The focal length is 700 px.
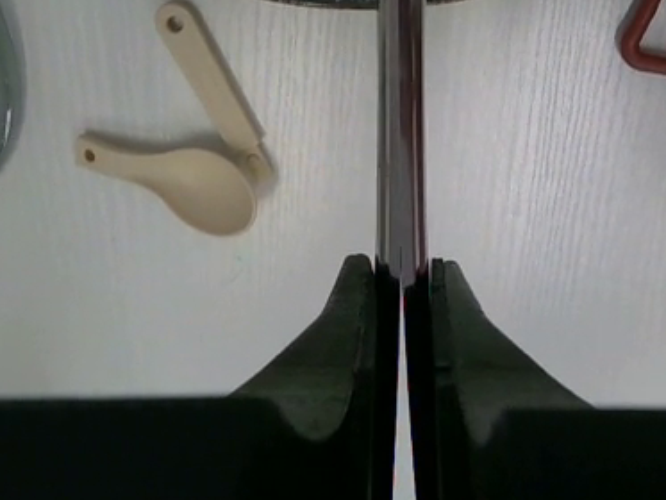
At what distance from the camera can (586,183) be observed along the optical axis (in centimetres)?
25.2

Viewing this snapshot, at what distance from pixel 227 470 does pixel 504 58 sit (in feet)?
0.726

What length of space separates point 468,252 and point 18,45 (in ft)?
0.611

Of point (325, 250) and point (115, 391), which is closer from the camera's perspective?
point (325, 250)

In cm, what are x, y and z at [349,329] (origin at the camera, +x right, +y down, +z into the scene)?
(0.3, 1.2, 10.4)

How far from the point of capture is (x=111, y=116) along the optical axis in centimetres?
27.4

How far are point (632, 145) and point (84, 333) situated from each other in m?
0.244

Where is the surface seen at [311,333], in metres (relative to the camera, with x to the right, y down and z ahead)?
(-0.003, 0.012, 0.105)

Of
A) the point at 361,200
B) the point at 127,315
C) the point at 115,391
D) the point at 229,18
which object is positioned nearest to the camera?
the point at 229,18

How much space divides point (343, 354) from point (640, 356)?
0.228 metres

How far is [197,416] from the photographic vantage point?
0.036 m

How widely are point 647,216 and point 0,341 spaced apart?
11.15 inches

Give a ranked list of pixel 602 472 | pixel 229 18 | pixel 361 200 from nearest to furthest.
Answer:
pixel 602 472 → pixel 229 18 → pixel 361 200

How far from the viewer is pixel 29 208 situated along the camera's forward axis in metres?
0.299

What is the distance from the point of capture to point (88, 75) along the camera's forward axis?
26.8 centimetres

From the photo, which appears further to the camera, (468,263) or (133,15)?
(468,263)

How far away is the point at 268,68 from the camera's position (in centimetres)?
25.4

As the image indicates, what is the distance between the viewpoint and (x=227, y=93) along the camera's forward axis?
10.17 inches

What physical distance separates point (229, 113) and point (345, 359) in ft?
0.607

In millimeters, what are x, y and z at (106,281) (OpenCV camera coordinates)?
(-94, 12, 309)

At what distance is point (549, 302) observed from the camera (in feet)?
0.911

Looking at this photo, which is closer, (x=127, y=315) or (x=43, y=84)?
(x=43, y=84)

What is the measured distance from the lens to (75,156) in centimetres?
28.4
